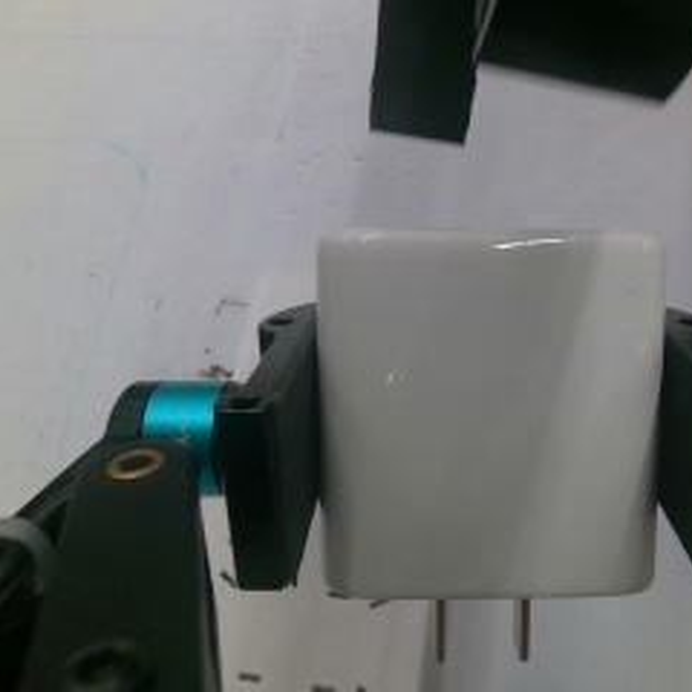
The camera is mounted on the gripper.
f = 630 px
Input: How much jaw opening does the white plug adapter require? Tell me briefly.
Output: I'd estimate 4.7 cm.
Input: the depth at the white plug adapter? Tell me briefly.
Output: Maybe 8.7 cm.
